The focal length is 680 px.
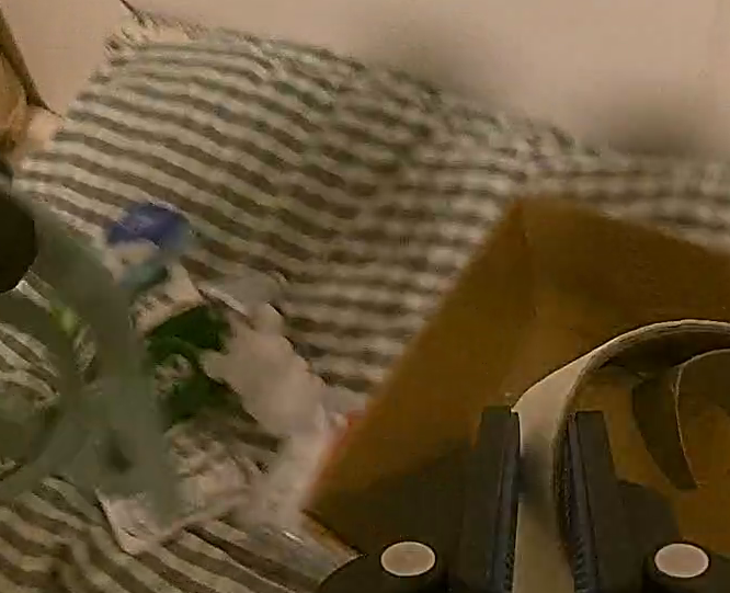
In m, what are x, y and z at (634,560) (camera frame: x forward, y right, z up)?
(0.079, 0.033, -0.035)

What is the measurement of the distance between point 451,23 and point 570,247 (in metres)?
0.222

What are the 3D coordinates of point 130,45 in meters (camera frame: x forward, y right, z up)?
(0.571, -0.226, 0.220)

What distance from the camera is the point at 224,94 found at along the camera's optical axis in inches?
18.96

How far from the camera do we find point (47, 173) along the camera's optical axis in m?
0.511

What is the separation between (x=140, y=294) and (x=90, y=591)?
163 mm

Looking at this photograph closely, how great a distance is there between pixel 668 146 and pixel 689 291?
18.4cm

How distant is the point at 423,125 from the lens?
45.2 centimetres

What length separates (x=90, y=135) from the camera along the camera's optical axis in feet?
1.633

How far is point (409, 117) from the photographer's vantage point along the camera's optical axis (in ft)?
1.487

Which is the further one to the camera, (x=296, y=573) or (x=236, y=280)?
(x=236, y=280)

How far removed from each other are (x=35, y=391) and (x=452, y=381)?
0.292 metres

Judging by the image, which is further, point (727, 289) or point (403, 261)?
point (403, 261)

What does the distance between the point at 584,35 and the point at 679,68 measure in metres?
0.065

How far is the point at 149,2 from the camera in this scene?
0.597 metres

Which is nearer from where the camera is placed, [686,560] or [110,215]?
[686,560]

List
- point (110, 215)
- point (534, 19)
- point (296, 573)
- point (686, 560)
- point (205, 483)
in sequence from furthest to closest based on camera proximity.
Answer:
point (110, 215), point (534, 19), point (205, 483), point (296, 573), point (686, 560)

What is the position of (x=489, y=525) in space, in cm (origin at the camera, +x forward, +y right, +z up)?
(8.7, 1.6, -3.1)

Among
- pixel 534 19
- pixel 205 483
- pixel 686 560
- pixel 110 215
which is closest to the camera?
pixel 686 560

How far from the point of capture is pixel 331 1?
48.5 centimetres

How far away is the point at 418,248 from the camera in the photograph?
16.77 inches

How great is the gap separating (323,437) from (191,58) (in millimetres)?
328

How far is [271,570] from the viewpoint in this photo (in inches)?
12.92
